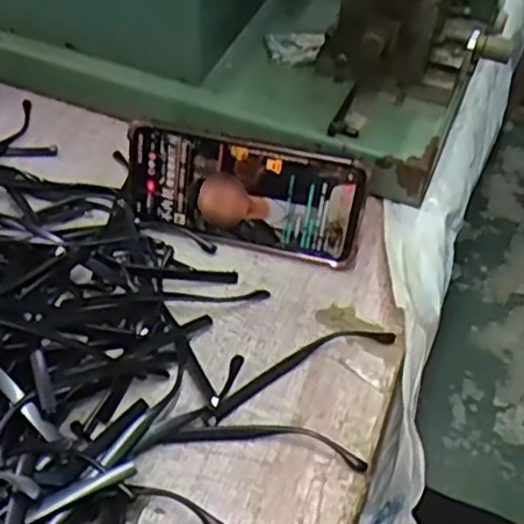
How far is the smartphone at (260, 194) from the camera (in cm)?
49.5
